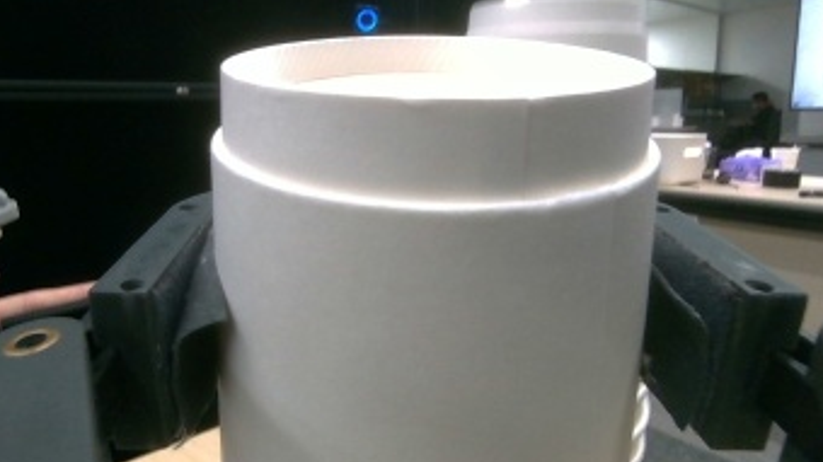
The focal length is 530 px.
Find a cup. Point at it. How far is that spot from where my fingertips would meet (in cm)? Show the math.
Where the fingertips would meet: at (408, 227), depth ≈ 11.2 cm
Cup: at (436, 260), depth ≈ 5.6 cm
Ahead = object depth − fingertip depth = 5.6 − 11.2 = -5.6 cm
Right of the fingertips ≈ -0.2 cm
Down from the fingertips ≈ -0.1 cm
Distance = √(ahead² + right² + down²) = √((-5.6)² + (-0.2)² + (-0.1)²) = 5.6 cm
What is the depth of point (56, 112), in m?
1.063
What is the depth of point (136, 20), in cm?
112.8
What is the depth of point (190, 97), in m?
1.230
